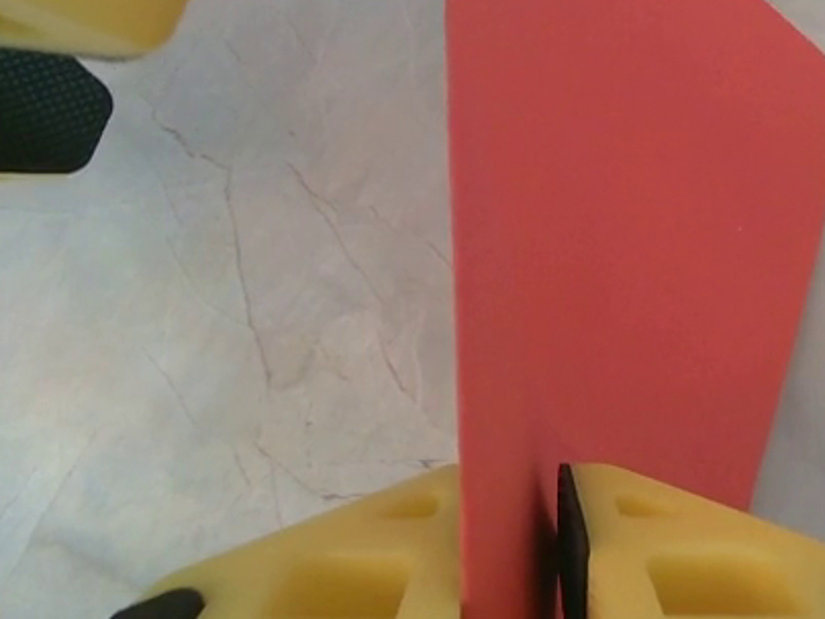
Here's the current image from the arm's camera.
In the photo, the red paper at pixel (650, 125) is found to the right of the gripper.
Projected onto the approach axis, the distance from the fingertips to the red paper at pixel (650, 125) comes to 3.2 in.
